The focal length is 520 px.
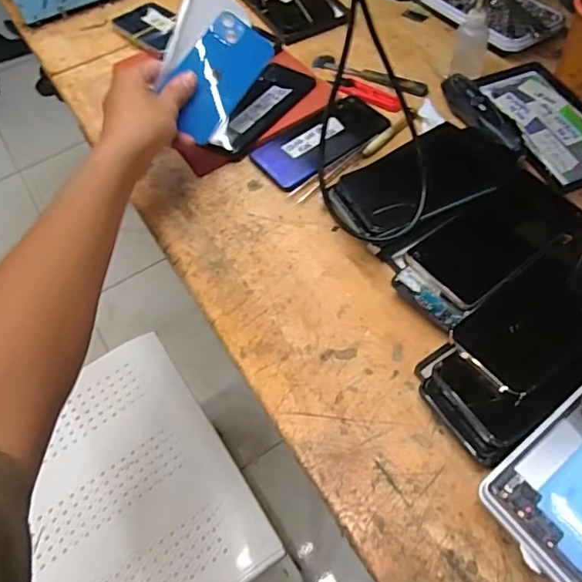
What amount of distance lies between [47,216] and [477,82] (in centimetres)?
47.2

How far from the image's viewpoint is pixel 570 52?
54.6cm

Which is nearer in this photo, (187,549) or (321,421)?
(321,421)

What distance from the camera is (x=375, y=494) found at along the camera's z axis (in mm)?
376

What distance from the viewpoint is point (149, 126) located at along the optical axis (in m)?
0.452

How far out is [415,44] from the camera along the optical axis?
644 millimetres

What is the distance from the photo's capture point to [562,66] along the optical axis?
0.564 m

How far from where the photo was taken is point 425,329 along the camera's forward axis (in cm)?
44.1

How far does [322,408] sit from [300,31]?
1.647ft

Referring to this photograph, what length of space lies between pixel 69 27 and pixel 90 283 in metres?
0.504

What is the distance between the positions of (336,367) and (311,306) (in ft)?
0.206

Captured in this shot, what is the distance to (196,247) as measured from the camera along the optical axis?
1.672ft

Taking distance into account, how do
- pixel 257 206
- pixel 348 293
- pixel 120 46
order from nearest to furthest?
pixel 348 293
pixel 257 206
pixel 120 46

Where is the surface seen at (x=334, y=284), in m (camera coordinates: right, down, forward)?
(0.040, -0.006, 0.475)

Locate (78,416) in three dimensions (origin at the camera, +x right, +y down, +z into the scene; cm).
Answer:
(-29.0, 17.1, 73.1)

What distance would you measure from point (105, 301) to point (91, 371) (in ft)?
1.848

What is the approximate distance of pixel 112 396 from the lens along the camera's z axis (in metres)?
0.740

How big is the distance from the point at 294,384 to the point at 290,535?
0.685 m

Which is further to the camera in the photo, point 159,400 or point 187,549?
point 159,400

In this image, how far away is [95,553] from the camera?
2.119ft

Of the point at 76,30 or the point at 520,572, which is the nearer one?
the point at 520,572

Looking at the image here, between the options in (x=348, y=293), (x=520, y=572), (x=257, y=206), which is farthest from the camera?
(x=257, y=206)

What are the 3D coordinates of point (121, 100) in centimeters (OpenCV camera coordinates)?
(-14.9, -16.8, 45.9)
